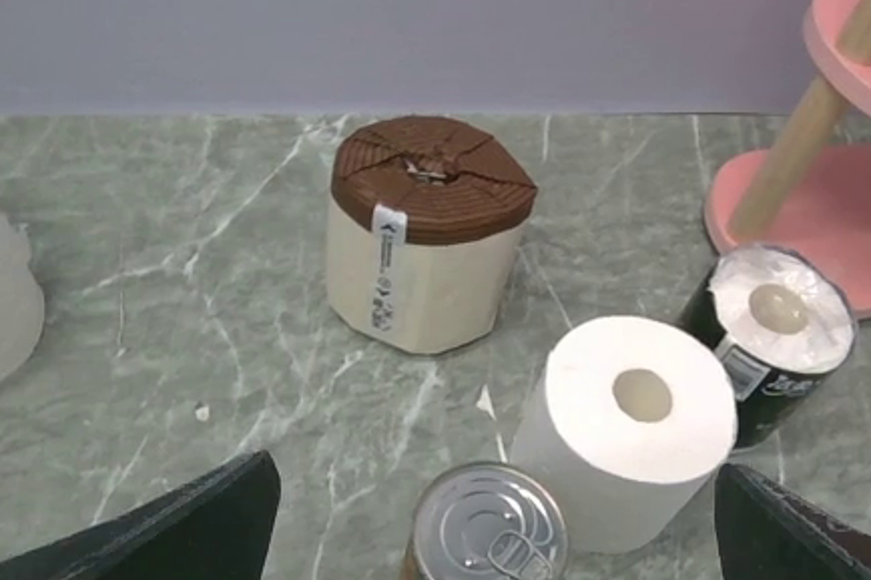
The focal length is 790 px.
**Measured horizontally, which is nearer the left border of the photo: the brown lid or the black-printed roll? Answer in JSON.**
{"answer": "the brown lid"}

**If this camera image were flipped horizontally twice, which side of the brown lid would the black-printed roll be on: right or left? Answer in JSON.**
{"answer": "right"}

